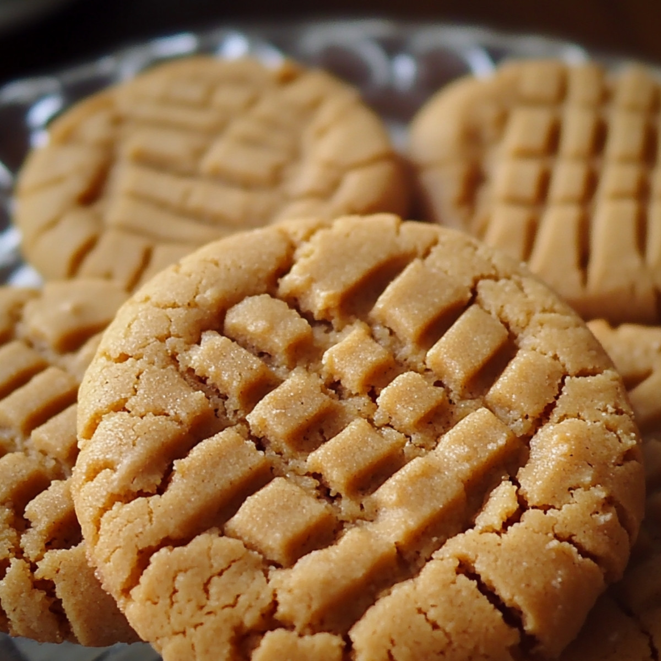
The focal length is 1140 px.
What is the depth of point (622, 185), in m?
0.202
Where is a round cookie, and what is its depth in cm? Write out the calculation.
Pixel: (198, 164)
Edges: (17, 204), (383, 125)
Apparent size = sqrt((383 - 17)**2 + (204 - 125)**2) = 374 px
Actual size ~ 6.8 cm
Depth = focal length * actual size / apparent size = 1140 * 6.8 / 374 = 20.7 cm
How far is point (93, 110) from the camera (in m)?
0.218
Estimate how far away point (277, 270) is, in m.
0.168
